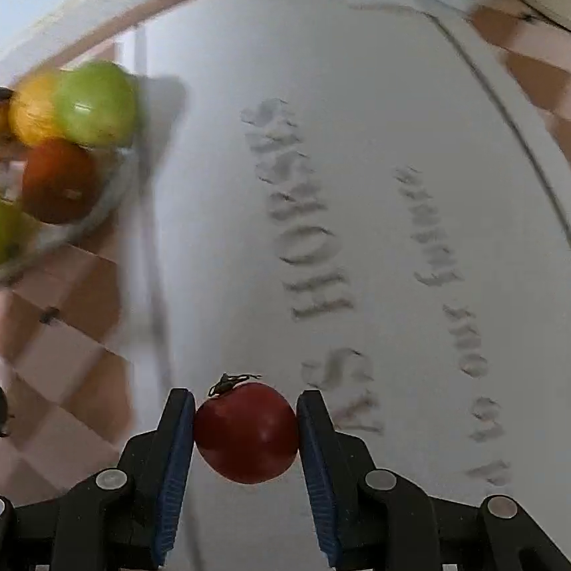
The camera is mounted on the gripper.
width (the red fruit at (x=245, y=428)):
3.1 cm
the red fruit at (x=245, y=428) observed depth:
10.8 cm
